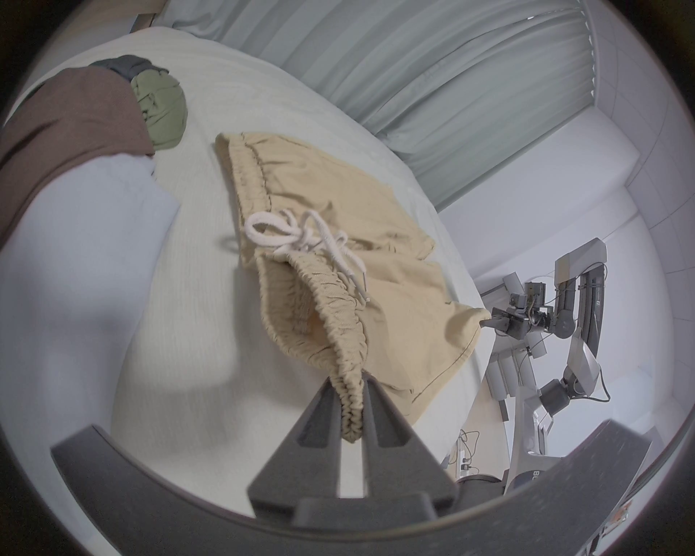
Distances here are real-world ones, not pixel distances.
how far between the spot at pixel (445, 426) and the spot at pixel (276, 190)
Answer:
That's roughly 38.9 cm.
How far back from the lens is the spot at pixel (189, 274)?
Answer:
Around 10.8 cm.
depth check: the spot at pixel (445, 426) vs the spot at pixel (276, 190), which is farther
Answer:
My answer is the spot at pixel (445, 426).
How far is it from the spot at pixel (337, 417) over to the spot at pixel (189, 274)?
Answer:
I'd say 12.9 cm.
